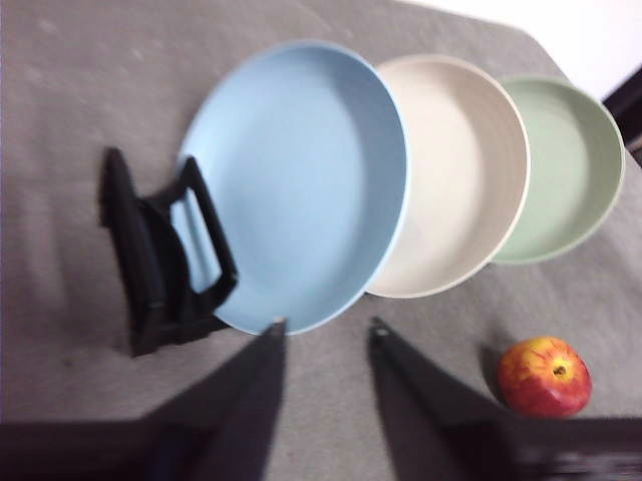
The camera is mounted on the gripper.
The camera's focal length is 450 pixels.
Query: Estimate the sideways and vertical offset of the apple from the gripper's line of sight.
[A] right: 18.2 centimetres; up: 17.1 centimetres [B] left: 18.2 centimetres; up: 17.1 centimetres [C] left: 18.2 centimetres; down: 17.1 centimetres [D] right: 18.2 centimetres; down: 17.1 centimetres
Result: D
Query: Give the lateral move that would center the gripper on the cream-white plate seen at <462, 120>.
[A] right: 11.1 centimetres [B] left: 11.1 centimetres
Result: A
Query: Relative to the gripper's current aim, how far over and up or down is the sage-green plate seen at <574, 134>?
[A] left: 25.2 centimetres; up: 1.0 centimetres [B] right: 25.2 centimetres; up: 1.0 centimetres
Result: B
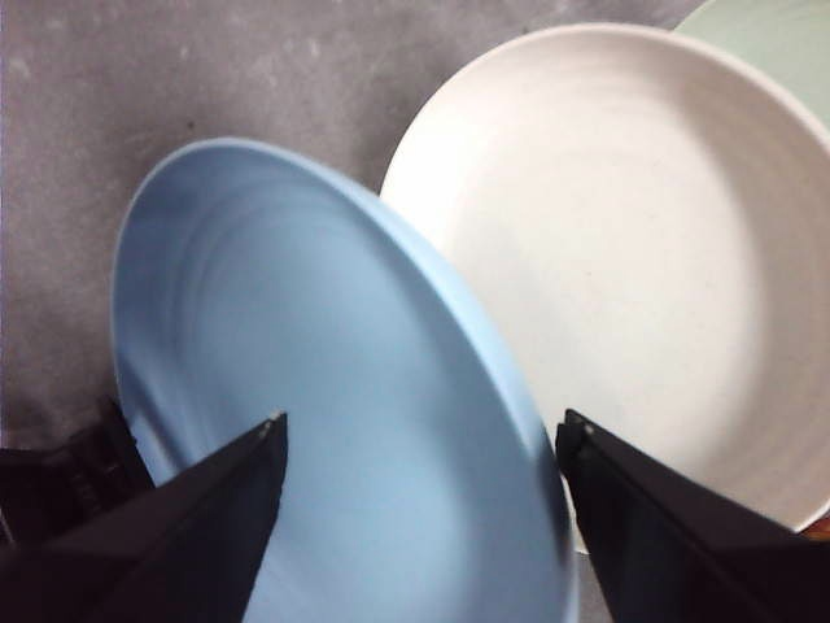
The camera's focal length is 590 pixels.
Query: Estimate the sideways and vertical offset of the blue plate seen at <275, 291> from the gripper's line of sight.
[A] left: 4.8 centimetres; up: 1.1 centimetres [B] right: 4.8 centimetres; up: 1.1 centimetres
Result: A
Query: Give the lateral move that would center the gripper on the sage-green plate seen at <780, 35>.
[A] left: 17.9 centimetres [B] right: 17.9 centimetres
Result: B
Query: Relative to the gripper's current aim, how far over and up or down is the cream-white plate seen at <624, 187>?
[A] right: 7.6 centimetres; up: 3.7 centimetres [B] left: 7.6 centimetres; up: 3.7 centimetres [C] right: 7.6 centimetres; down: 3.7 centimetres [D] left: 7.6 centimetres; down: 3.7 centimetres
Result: A
